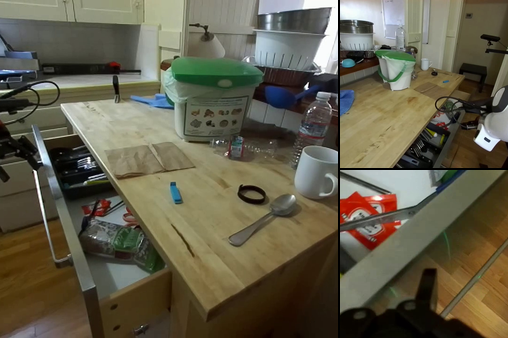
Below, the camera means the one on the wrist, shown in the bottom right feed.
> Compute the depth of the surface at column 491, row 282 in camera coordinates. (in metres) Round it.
1.13
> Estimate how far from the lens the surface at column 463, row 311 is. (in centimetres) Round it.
107
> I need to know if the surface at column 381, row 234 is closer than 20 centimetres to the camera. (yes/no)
no
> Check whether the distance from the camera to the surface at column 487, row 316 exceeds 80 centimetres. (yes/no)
yes
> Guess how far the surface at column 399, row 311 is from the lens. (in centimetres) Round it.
11
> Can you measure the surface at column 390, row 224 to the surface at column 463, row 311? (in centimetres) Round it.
79
